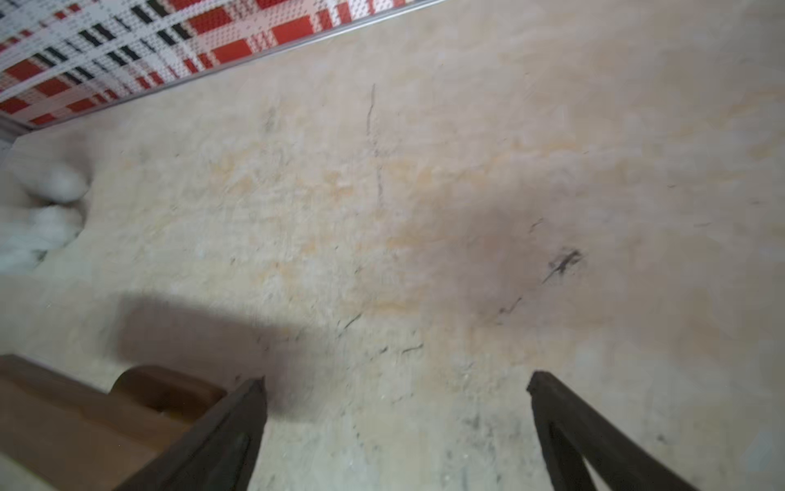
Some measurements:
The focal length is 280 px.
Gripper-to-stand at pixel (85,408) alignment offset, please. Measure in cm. 19.0 cm to the left, 7.2 cm down.
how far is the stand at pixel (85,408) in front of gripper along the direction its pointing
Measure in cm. 4.3 cm.
